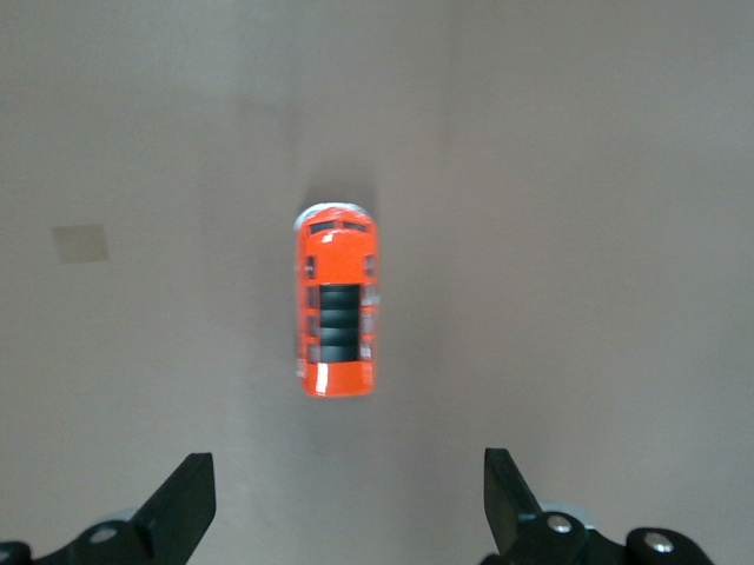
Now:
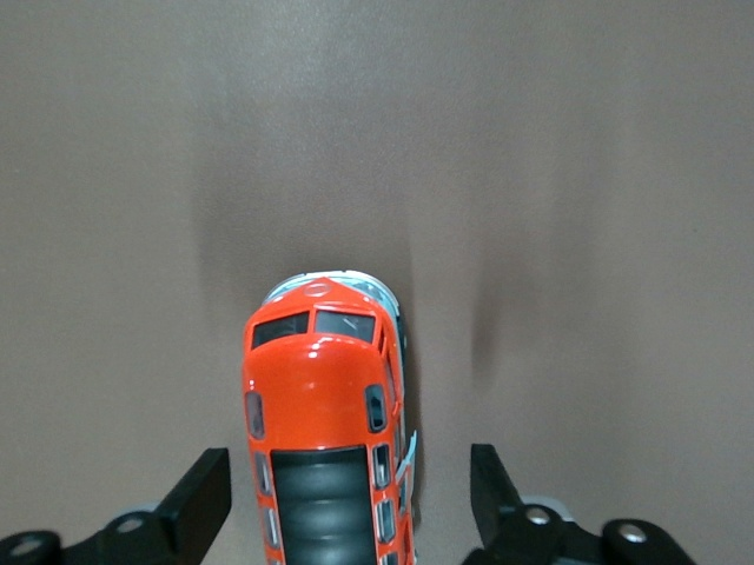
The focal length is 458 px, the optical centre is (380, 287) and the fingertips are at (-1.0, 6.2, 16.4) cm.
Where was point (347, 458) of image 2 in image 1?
[353, 289]
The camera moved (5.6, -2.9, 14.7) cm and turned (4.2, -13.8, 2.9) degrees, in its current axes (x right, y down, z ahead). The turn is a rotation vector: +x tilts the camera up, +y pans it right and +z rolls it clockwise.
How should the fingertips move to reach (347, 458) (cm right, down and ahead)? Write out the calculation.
Match in image 1: (353, 289)
Lens distortion: small
Without the rotation = (353, 289) rotated by (-4.2, 13.8, -2.9) degrees = (465, 322)
Shift in y = 322 − 458 = -136 px
Pixels from centre = 322 − 287 = 35 px
Depth = (focal length × move down − pixels from centre × move ahead) ÷ shift = (458 × (-2.9) − 35 × 14.7) ÷ (-136) = (-1328.2 − 514.5) ÷ (-136) = -1842.7 ÷ (-136) = 13.5 cm
Right of the camera = (x − centre x) × depth ÷ focal length = (347 − 380) × 13.5 ÷ 458 = -1.0 cm
Down from the camera = (y − centre y) × depth ÷ focal length = (458 − 287) × 13.5 ÷ 458 = 5.0 cm
Offset = (right, down, depth) − fingertips = (-1.0, 5.0, 13.5) − (-1.0, 6.2, 16.4) = (0.0, -1.2, -2.9) cm
Between the fingers? maybe
